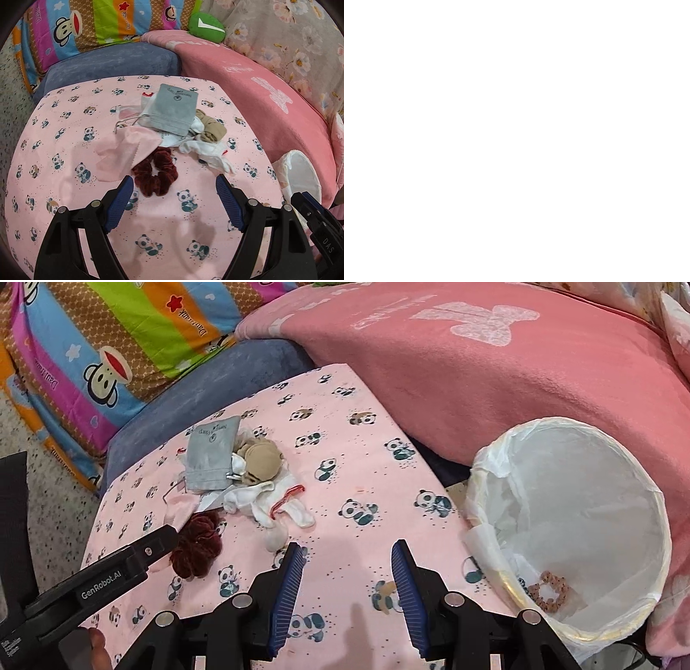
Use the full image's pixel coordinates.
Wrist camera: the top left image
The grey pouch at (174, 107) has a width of 7.5 cm.
